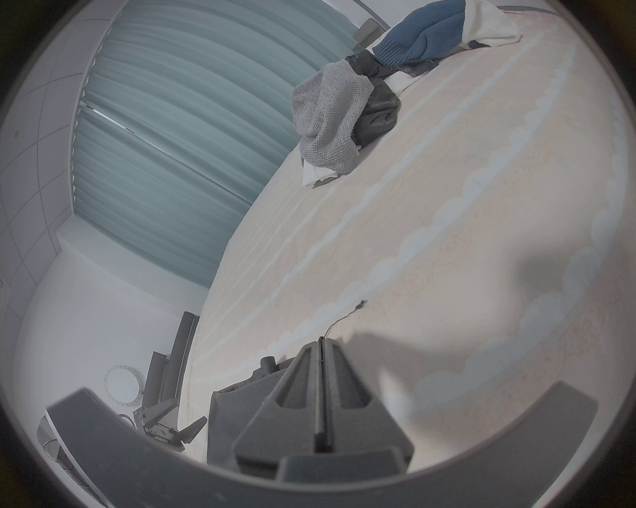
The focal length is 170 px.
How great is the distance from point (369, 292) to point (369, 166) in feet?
0.486

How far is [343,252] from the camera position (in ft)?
0.504

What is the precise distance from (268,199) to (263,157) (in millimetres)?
794

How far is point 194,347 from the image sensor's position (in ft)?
2.142

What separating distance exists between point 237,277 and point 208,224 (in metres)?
1.472

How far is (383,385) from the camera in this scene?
0.076 m

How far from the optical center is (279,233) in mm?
327

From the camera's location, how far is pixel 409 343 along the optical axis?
7.8 centimetres

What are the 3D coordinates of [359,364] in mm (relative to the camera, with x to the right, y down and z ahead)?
(25, 68, 93)

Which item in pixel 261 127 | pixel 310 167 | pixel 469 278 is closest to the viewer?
pixel 469 278

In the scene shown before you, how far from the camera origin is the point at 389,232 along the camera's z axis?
0.122m

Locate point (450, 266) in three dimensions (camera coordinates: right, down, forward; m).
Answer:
(0.071, 0.006, 0.078)

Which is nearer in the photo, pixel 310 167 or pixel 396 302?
pixel 396 302

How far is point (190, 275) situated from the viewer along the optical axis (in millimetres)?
2056

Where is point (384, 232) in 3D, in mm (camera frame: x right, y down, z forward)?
(51, -17, 126)

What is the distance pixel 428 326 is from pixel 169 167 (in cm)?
191.0

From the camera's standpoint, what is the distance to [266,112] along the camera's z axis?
1.006 meters

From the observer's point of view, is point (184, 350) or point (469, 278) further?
point (184, 350)

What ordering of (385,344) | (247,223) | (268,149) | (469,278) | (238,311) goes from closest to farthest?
1. (469,278)
2. (385,344)
3. (238,311)
4. (247,223)
5. (268,149)

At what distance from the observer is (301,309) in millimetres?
162

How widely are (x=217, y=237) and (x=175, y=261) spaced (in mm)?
839

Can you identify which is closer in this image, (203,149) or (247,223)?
(247,223)

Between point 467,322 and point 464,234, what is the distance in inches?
1.88
